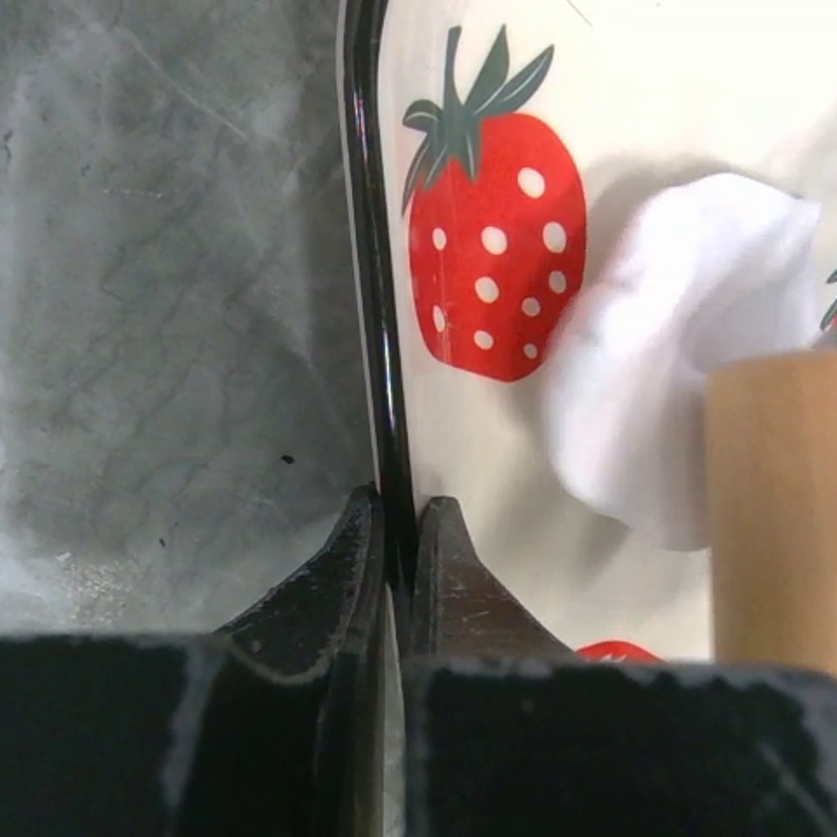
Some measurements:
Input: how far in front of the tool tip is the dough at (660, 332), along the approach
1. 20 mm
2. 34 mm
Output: 2
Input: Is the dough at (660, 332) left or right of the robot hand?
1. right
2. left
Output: 1
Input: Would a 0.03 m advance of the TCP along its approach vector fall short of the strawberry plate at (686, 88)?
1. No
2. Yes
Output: 2
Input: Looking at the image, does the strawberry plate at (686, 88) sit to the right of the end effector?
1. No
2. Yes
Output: 2
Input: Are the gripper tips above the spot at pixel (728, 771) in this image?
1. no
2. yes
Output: 2
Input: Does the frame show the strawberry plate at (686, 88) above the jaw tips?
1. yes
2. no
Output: 1
